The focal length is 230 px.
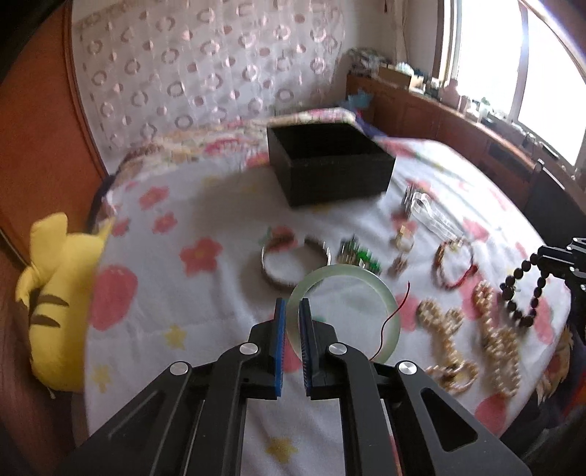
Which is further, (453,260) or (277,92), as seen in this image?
(277,92)

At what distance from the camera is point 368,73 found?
1.500 m

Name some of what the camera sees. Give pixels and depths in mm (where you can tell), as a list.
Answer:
- silver cuff [278, 272]: 194 mm
- open black box [329, 164]: 212 mm
- yellow plush toy [55, 293]
- red cord bracelet [453, 263]
- flowered tablecloth [219, 300]: 176 mm
- pale green jade bangle [344, 270]

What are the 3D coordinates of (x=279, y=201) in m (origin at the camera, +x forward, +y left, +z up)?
(0.256, 0.015, 0.055)

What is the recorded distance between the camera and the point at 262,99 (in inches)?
65.88

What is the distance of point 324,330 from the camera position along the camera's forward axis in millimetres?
90

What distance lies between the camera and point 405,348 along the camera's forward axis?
0.146 metres

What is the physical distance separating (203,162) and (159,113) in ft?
5.748

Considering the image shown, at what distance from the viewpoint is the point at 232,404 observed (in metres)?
0.048

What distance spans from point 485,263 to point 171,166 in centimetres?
106.4

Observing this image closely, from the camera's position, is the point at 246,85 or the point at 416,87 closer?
the point at 416,87

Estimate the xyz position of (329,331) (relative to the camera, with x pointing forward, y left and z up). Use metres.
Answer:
(0.089, -0.015, -0.034)

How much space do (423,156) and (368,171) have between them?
227mm

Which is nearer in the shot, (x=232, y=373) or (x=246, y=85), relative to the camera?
(x=232, y=373)

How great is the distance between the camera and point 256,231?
226 millimetres

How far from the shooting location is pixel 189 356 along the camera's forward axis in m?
0.144

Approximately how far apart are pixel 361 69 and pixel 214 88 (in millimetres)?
1349

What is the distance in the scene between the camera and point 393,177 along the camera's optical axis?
0.296m
